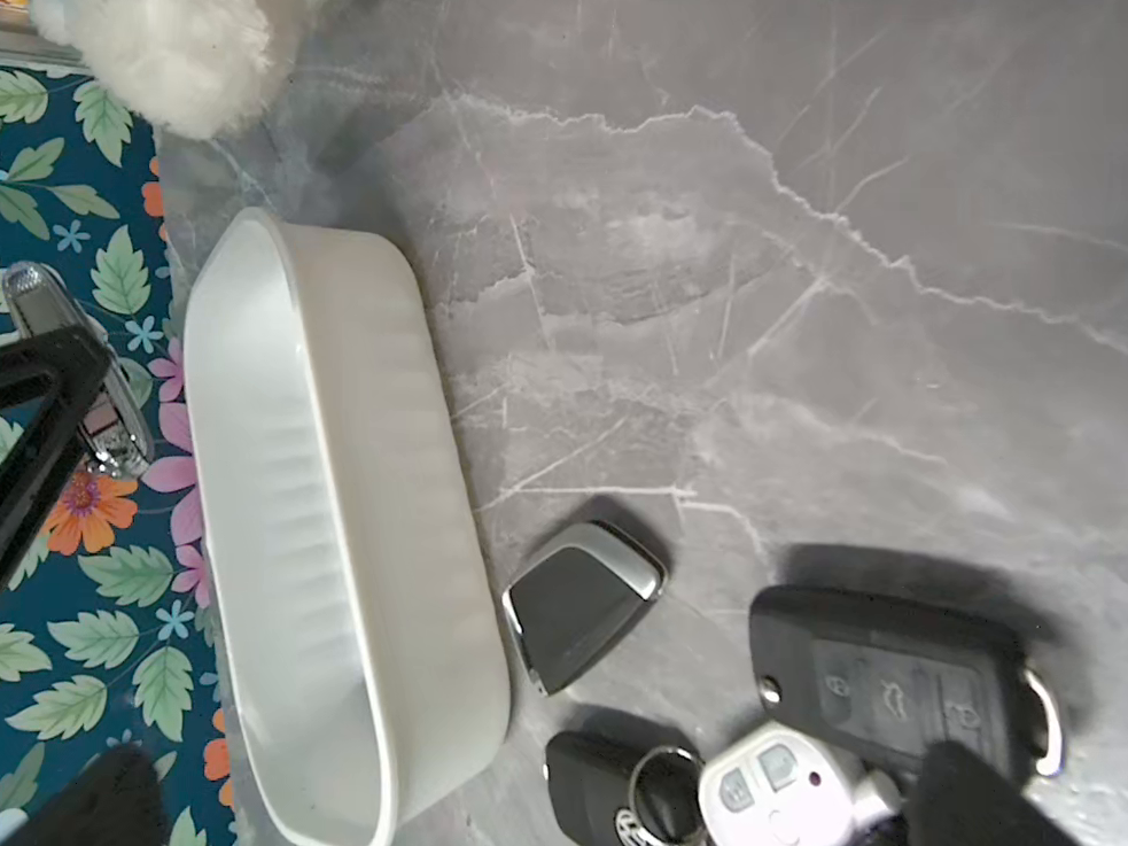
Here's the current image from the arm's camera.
Width across the small car key at pixel (888, 675), please. Tell me briefly.
The real width of the small car key at pixel (888, 675) is roughly 0.038m.
For this image, determine the depth of the white storage box at pixel (368, 670). Tell me briefly.
Measured from the camera, the white storage box at pixel (368, 670) is 0.262m away.
How far does the white plush bear at pixel (177, 6) lie from the point of view of this shot? Tell me briefly.
The distance between the lens and the white plush bear at pixel (177, 6) is 0.236m.
For this image, determine the depth of the small car key at pixel (888, 675). Tell me briefly.
The small car key at pixel (888, 675) lies at roughly 0.172m from the camera.
